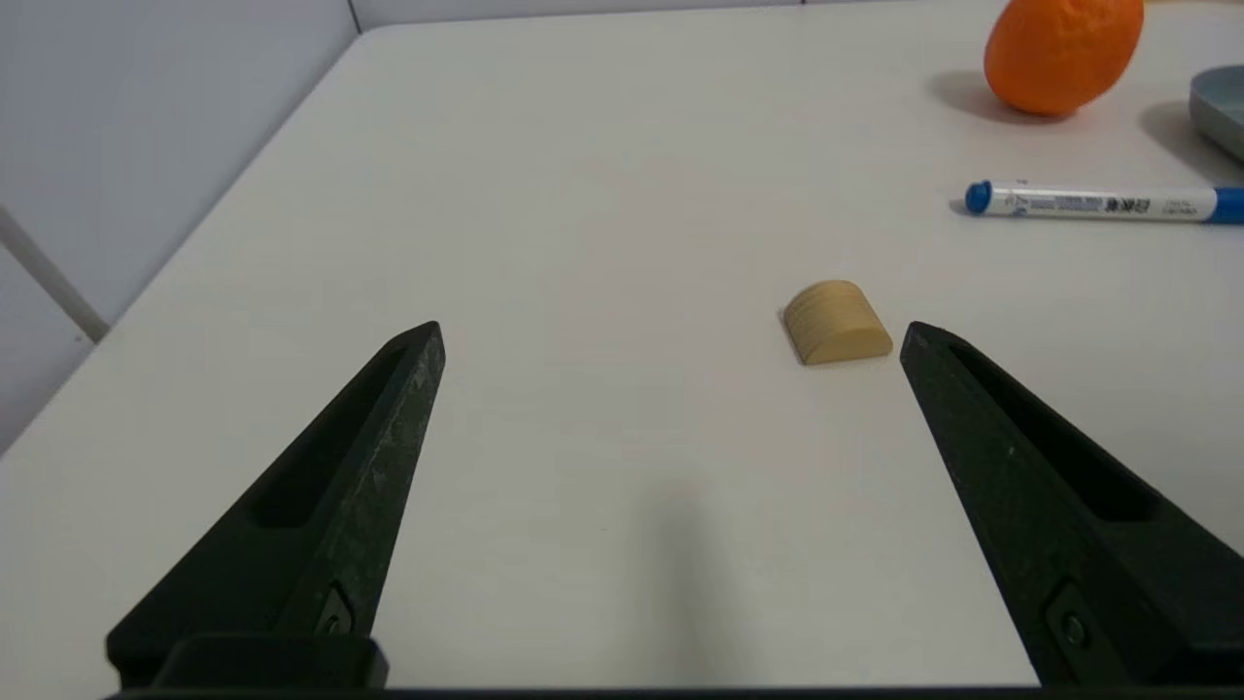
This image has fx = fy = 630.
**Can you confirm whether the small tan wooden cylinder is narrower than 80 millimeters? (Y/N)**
Y

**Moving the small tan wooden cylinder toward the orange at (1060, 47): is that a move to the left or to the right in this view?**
right

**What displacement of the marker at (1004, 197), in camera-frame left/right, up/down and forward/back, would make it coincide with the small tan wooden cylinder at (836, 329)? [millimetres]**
left: 104 millimeters, down: 66 millimeters, back: 62 millimeters

